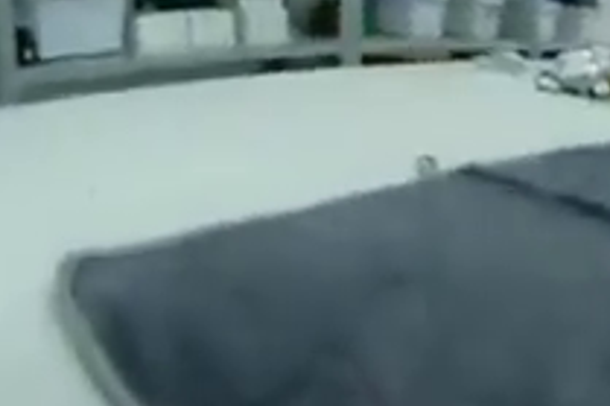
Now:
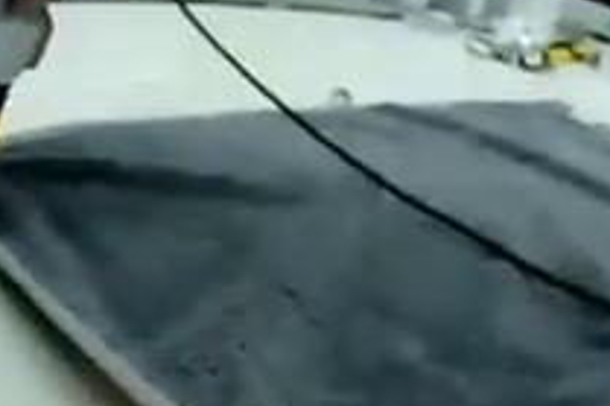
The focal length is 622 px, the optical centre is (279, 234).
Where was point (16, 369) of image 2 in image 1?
out of view
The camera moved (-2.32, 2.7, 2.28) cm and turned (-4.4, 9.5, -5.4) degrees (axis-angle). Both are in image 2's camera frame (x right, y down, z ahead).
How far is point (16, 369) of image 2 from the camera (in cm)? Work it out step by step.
Same point in image 1: out of view, so can't triangulate
Depth by eye ≈ 17.0 cm
